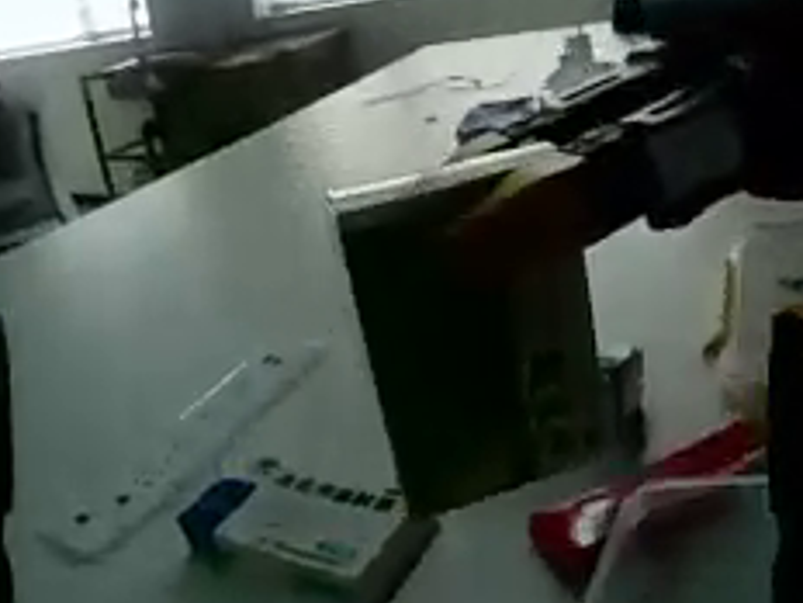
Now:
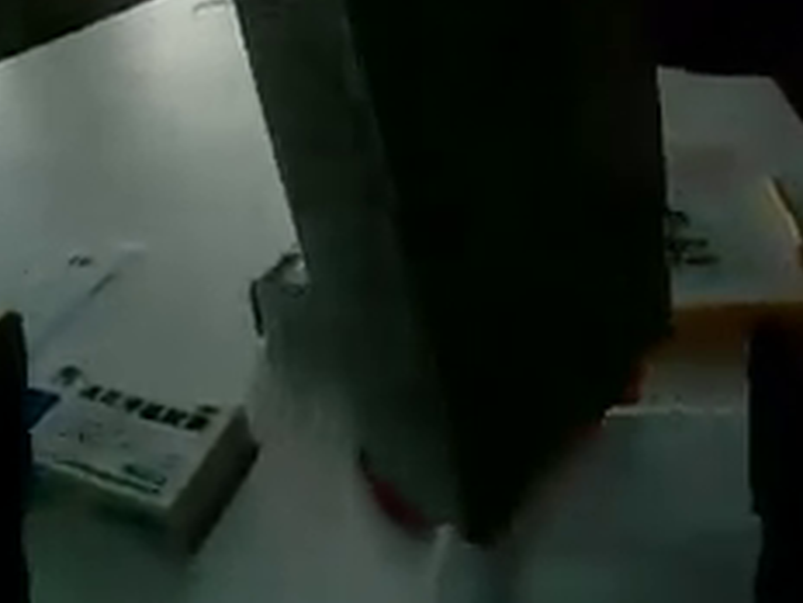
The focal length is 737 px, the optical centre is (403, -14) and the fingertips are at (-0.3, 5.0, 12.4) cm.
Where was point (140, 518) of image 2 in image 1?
[331, 587]
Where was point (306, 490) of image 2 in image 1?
[480, 560]
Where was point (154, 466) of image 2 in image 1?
[344, 542]
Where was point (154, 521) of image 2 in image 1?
[343, 590]
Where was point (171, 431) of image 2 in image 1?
[361, 512]
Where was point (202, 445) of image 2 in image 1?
[389, 523]
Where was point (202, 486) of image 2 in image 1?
[387, 559]
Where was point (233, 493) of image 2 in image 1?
[415, 564]
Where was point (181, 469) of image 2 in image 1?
[370, 545]
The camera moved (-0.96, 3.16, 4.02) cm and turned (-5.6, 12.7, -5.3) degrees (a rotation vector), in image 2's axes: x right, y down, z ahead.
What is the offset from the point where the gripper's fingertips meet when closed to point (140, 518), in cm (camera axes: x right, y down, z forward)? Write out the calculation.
Match in image 1: (331, 587)
Lens distortion: too large to triangulate
Depth ≈ 25.2 cm
Right of the camera ≈ -11.9 cm
Down from the camera ≈ 23.9 cm
Offset = (right, down, depth) - fingertips = (-11.9, 23.9, 25.2) - (-0.3, 5.0, 12.4) = (-11.6, 18.9, 12.8) cm
Between the fingers? no
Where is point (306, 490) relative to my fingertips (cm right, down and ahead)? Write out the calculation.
Match in image 1: (480, 560)
Lens distortion: too large to triangulate
Depth ≈ 29.0 cm
Right of the camera ≈ -4.6 cm
Down from the camera ≈ 24.0 cm
Offset = (right, down, depth) - fingertips = (-4.6, 24.0, 29.0) - (-0.3, 5.0, 12.4) = (-4.3, 19.0, 16.6) cm
Between the fingers? no
